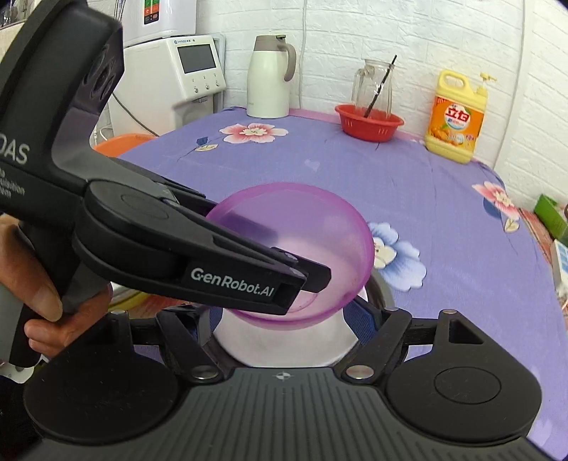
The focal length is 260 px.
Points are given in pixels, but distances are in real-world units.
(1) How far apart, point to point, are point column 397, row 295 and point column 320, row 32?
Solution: Roughly 75.5 cm
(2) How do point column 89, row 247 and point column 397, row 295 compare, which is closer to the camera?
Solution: Point column 89, row 247
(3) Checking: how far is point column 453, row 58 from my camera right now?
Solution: Roughly 50.3 cm
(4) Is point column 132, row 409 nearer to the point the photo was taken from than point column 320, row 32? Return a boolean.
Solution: True
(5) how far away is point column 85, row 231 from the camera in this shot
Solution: Roughly 6.1 cm
